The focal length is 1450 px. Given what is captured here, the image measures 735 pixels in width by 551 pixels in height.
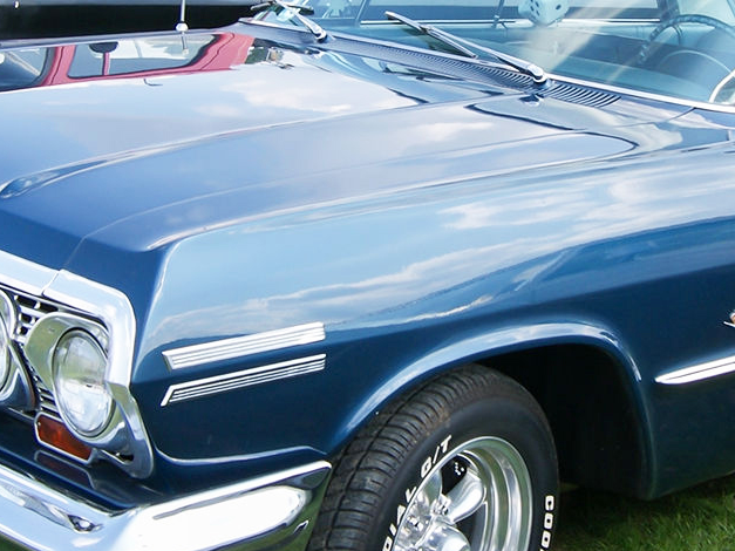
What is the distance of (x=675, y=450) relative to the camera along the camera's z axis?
3.06 m

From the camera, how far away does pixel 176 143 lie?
279cm

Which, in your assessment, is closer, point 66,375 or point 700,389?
point 66,375

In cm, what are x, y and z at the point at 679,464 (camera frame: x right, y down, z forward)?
(67, 40, 310)

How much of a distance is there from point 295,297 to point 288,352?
0.09m

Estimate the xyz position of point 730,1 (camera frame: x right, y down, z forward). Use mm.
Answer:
(902, -678, 3507)

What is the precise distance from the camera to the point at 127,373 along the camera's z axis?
224 cm

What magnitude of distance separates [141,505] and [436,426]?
542 mm

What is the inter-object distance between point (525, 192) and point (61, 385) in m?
0.93

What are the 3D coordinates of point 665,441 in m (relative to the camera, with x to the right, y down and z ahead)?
(0.62, 0.35, 3.02)

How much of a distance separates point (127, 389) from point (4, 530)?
32 cm

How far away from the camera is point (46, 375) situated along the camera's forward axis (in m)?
2.37

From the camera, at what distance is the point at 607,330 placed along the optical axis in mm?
2785

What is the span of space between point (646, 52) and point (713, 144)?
18.1 inches

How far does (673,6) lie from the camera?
353 cm

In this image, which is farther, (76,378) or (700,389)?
(700,389)

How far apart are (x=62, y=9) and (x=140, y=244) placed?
3.63 m

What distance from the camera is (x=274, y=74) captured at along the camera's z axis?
3.45 meters

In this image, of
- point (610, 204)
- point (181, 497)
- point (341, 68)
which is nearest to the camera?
point (181, 497)

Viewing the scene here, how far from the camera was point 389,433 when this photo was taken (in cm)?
255

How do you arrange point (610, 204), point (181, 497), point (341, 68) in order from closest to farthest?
point (181, 497)
point (610, 204)
point (341, 68)

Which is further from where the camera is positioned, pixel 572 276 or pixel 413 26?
pixel 413 26

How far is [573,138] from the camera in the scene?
3042 mm
